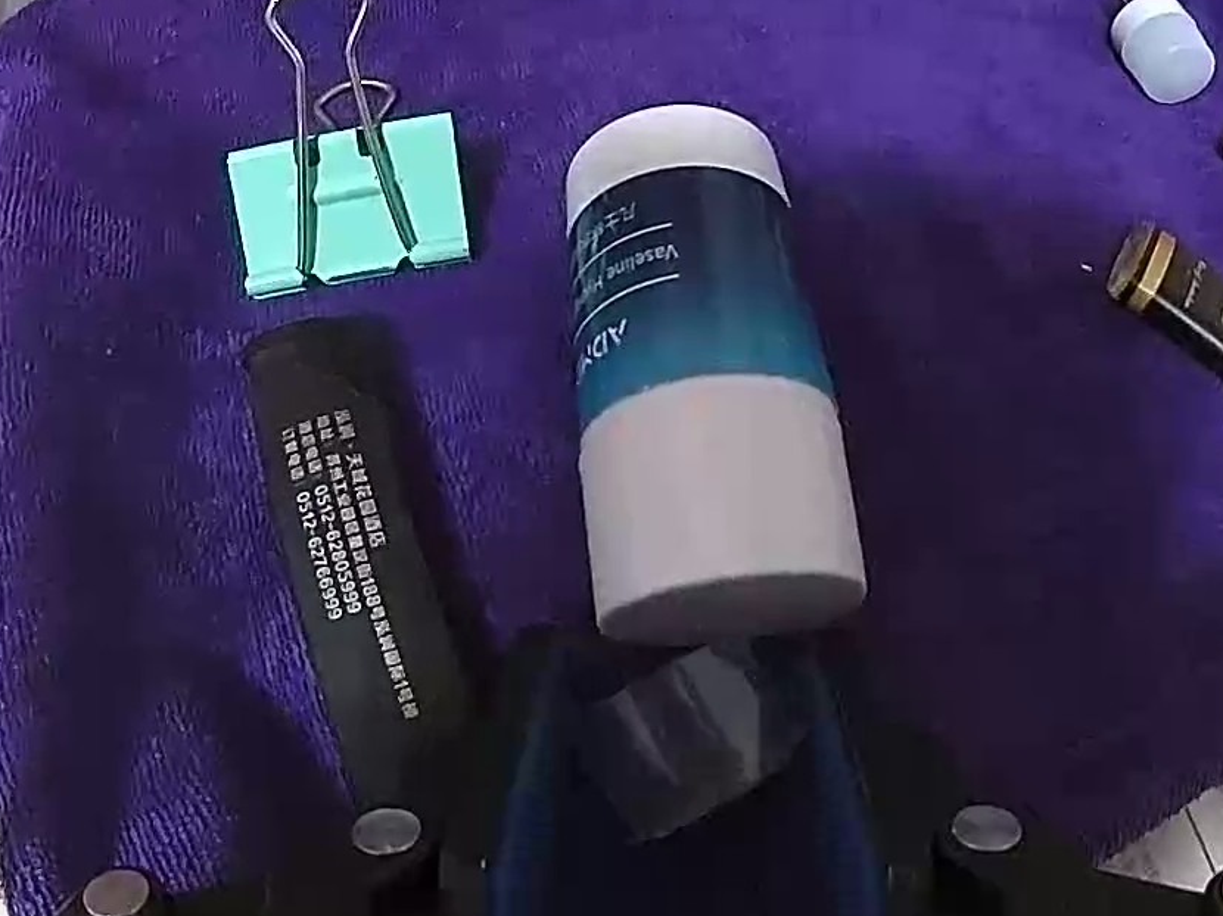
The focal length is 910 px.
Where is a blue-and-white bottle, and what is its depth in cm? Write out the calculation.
Location: (697, 349)
Endpoints: (576, 389), (823, 356)
Size in pixels = √((823 − 576)² + (389 − 356)²) = 249 px
Actual size ≈ 3.3 cm
Distance from the camera = focal length × actual size ÷ size in pixels = 910 × 3.3 ÷ 249 = 12.1 cm
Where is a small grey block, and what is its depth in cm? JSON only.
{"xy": [688, 740], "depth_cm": 10.2}
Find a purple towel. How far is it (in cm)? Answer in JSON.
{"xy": [992, 27], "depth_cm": 20.5}
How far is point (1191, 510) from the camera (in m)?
0.150
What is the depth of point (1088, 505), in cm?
14.8
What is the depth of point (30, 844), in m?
0.079
